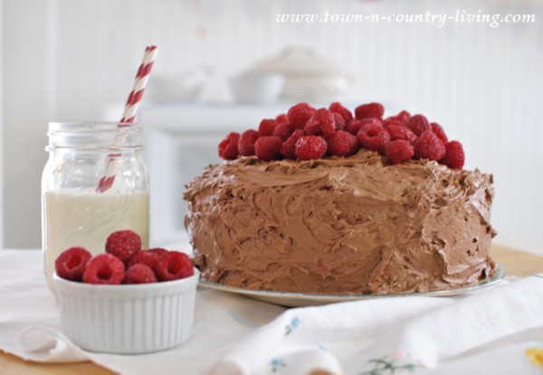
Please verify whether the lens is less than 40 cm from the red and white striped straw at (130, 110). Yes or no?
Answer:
No.
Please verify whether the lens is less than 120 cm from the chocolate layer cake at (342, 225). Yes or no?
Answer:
Yes.
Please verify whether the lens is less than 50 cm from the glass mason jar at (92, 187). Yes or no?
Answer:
No.
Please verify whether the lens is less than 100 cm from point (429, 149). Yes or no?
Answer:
Yes.
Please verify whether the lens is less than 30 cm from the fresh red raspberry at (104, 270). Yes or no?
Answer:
No.
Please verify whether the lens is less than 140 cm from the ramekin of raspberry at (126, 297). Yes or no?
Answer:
Yes.
